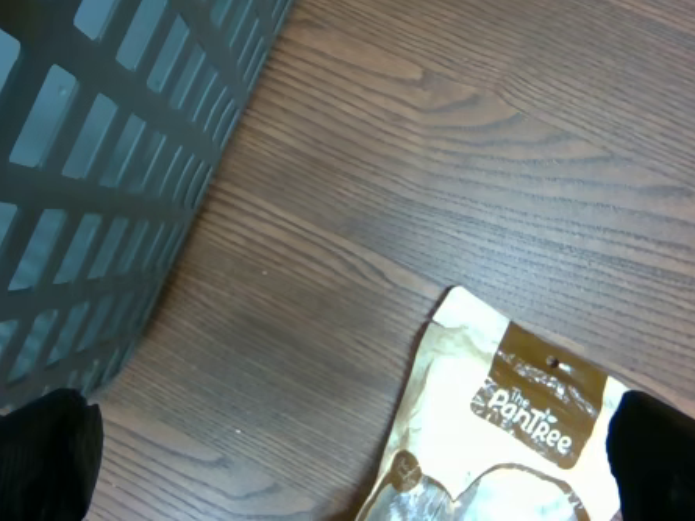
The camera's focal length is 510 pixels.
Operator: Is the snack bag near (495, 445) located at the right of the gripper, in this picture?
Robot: Yes.
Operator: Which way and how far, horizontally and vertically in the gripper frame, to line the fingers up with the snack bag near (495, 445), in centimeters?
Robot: Right: 9.5 centimeters and down: 17.0 centimeters.
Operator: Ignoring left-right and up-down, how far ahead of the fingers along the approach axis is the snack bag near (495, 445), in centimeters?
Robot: 14.7 centimeters.
